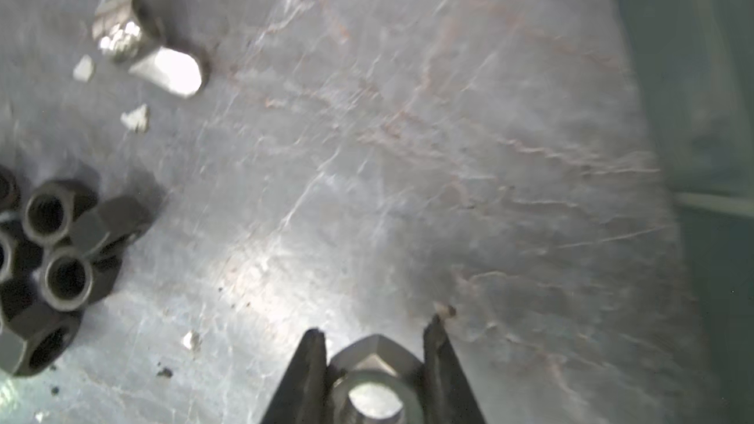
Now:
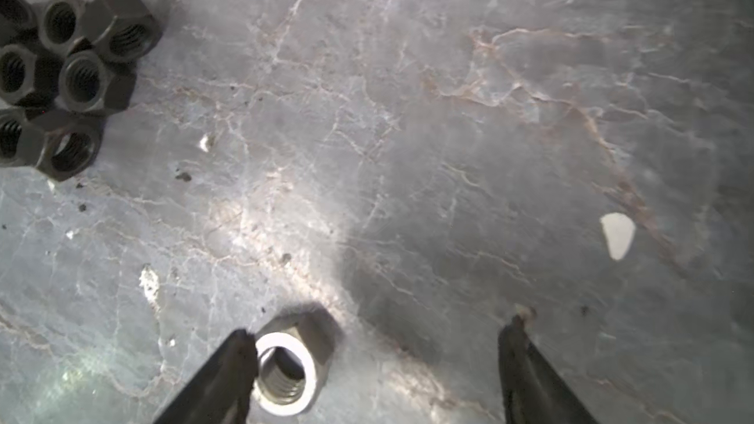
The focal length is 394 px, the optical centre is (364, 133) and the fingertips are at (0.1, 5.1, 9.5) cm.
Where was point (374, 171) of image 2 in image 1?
[352, 389]
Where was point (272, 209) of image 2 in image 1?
[253, 415]
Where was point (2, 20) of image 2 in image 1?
out of view
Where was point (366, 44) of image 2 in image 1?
[354, 265]
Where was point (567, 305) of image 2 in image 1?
out of view
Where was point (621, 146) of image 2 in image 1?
[580, 394]
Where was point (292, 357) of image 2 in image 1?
out of view
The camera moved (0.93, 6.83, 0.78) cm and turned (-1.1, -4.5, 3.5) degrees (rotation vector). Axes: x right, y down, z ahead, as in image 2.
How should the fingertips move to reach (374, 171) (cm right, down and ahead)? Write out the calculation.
Match in image 1: (352, 389)
Lens distortion: small
Without the rotation = (352, 389) rotated by (1.1, 4.5, -3.5) degrees = (398, 378)
Shift in y = 378 - 171 = 207 px
Pixels from centre = 378 - 133 = 245 px
Depth = (focal length · move down - pixels from centre · move ahead) / shift = (394 · 6.83 - 245 · 0.78) / 207 = (2691.02 - 191.1) / 207 = 2499.92 / 207 = 12.1 cm
Right of the camera = (x - centre x) · depth / focal length = (374 - 364) · 12.1 / 394 = 0.3 cm
Down from the camera = (y - centre y) · depth / focal length = (171 - 133) · 12.1 / 394 = 1.2 cm
Offset = (right, down, depth) - fingertips = (0.3, 1.2, 12.1) - (0.1, 5.1, 9.5) = (0.2, -3.9, 2.6) cm
Between the fingers? no
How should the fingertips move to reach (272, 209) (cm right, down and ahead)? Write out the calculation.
Match in image 1: (253, 415)
Lens distortion: small
Without the rotation = (253, 415) rotated by (1.1, 4.5, -3.5) degrees = (303, 404)
Shift in y = 404 - 209 = 195 px
Pixels from centre = 404 - 133 = 271 px
Depth = (focal length · move down - pixels from centre · move ahead) / shift = (394 · 6.83 - 271 · 0.78) / 195 = (2691.02 - 211.38) / 195 = 2479.64 / 195 = 12.7 cm
Right of the camera ≈ -3.0 cm
Down from the camera ≈ 2.3 cm
Offset = (right, down, depth) - fingertips = (-3.0, 2.3, 12.7) - (0.1, 5.1, 9.5) = (-3.1, -2.8, 3.2) cm
Between the fingers? no
